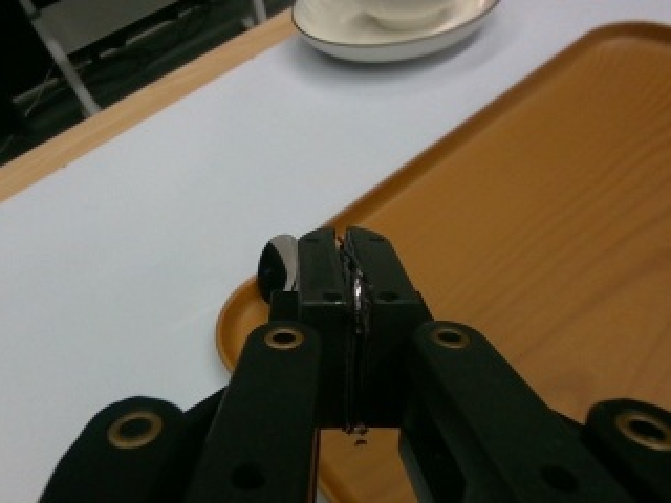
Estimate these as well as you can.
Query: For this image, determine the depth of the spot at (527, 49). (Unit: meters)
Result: 0.371 m
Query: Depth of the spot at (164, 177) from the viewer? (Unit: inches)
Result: 13.1 in
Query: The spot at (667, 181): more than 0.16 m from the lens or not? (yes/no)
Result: yes
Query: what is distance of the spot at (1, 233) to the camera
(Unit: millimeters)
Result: 317 mm
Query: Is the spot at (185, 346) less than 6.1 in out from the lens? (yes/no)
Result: no
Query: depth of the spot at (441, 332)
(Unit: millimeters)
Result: 77 mm
